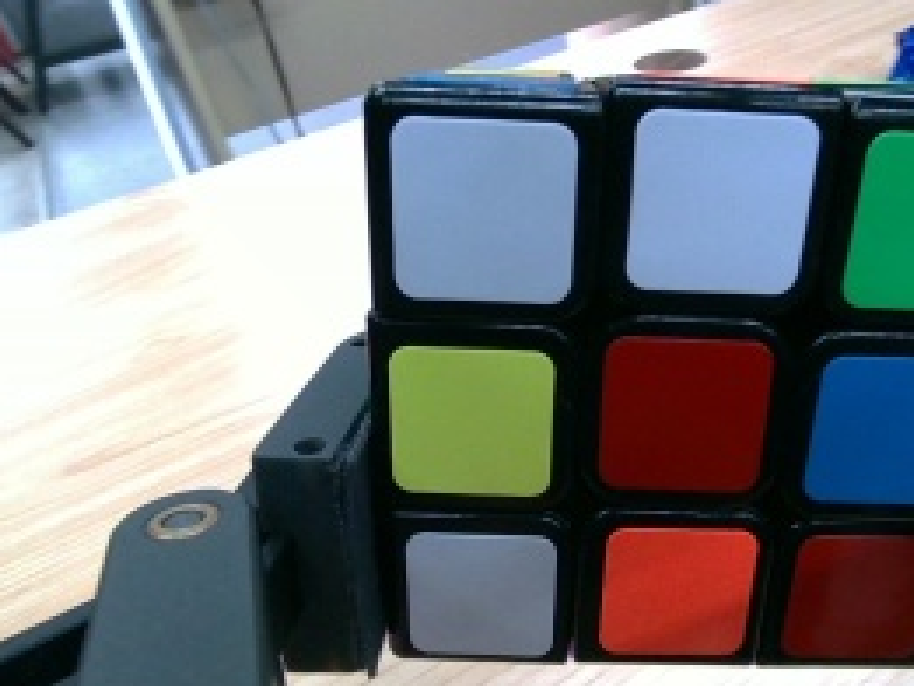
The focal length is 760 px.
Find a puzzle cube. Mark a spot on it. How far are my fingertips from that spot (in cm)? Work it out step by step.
Where the fingertips would meet: at (631, 414), depth ≈ 11.4 cm
Puzzle cube: at (691, 372), depth ≈ 7.6 cm
Ahead = object depth - fingertip depth = 7.6 - 11.4 = -3.8 cm
Right of the fingertips ≈ 0.3 cm
Down from the fingertips ≈ -0.7 cm
Distance = √(ahead² + right² + down²) = √((-3.8)² + 0.3² + (-0.7)²) = 3.9 cm
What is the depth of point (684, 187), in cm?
7.0
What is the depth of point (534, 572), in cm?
8.3
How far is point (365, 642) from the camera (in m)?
0.079
